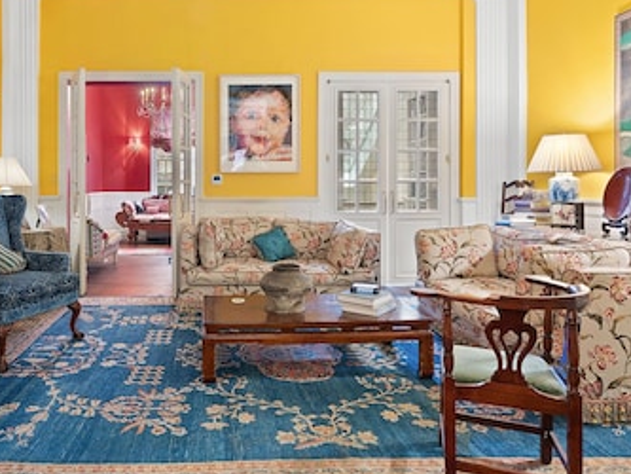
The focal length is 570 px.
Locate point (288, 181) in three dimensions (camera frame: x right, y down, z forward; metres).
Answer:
(-0.34, -0.69, 6.86)

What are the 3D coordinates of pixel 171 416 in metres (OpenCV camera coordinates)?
(-0.77, 0.93, 3.01)

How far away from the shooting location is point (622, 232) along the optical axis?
186 inches

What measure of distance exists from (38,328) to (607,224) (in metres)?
4.56

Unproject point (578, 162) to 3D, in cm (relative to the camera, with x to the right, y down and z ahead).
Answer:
(225, -68, 533)

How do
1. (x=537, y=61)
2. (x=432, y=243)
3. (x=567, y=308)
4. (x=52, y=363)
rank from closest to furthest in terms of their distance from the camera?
(x=567, y=308) < (x=52, y=363) < (x=432, y=243) < (x=537, y=61)

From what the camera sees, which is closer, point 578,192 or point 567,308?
point 567,308

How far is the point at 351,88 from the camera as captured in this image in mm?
6821

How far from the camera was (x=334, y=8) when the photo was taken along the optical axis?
264 inches

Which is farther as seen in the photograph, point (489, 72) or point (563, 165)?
point (489, 72)

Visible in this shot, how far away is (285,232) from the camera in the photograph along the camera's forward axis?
5.46 meters

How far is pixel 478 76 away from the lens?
6.92 metres

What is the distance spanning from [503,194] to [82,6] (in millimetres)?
5287

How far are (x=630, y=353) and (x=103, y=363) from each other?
3031mm

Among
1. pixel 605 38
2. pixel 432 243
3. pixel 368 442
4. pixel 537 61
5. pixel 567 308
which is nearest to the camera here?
pixel 567 308

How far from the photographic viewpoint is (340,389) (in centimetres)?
349

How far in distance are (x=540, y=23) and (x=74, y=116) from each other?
513 centimetres

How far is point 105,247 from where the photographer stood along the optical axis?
7.60 meters

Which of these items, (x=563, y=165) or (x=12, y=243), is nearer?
(x=12, y=243)

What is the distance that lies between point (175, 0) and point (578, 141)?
4508 millimetres

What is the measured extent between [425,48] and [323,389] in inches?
189

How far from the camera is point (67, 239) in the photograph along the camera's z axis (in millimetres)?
5170

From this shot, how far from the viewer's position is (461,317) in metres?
4.13
